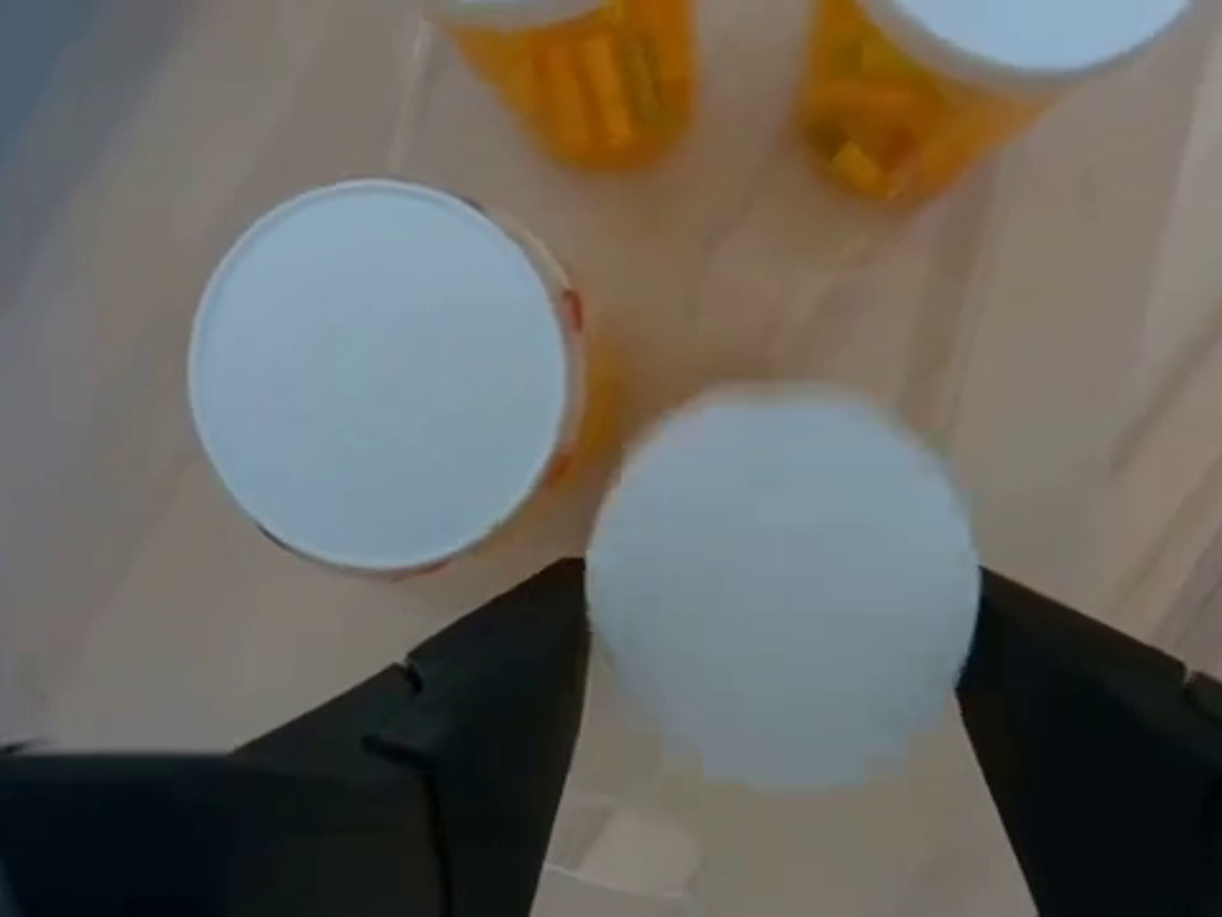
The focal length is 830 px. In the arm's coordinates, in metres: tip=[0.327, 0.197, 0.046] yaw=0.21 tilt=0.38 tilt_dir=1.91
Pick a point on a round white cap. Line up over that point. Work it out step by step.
Round white cap: at (777, 612)
Going straight down, the gripper lands at: (785, 610)
Error right in the image: about -0.001 m
Error up in the image: about 0.001 m
Image right, in the arm's axes = (cos(yaw), sin(yaw)) = (cos(0.21), sin(0.21)) = (0.978, 0.208)
Image up, in the arm's axes = (-sin(yaw), cos(yaw)) = (-0.208, 0.978)
Move = error right * image right + error up * image up = -0.001 * (0.978, 0.208) + 0.001 * (-0.208, 0.978) = (-0.001, 0.001) m
Goal = tip + move = (0.327, 0.197) + (-0.001, 0.001) = (0.326, 0.198) m
Length of the move = sqrt((-0.001)^2 + 0.001^2) = 0.001 m
Lined up before moving (within 0.02 m)? 0.001 < 0.02, so yes
